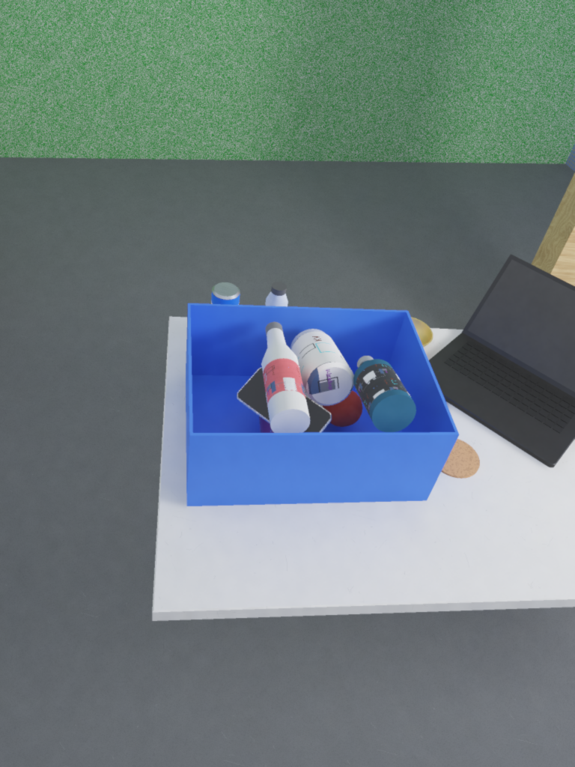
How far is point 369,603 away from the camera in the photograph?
90.9 cm

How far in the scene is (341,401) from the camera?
3.455 feet

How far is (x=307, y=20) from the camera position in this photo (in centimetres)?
312.3

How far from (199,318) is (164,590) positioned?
18.13 inches

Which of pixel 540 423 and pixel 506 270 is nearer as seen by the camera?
pixel 540 423

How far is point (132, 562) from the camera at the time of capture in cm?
170.2

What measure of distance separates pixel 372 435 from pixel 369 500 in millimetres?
168

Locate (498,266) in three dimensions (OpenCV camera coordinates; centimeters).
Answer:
(104.0, -57.8, 309.1)

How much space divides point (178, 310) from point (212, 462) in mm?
1674

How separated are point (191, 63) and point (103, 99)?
47.5cm

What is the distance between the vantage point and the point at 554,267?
2076mm

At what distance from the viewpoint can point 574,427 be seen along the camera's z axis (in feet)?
4.00

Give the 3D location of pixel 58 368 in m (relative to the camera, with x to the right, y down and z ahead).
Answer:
(-0.799, -0.054, 2.188)

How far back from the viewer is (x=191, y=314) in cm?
109.1

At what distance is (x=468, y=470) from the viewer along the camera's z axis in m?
1.11

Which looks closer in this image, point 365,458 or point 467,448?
point 365,458

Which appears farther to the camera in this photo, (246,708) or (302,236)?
(302,236)
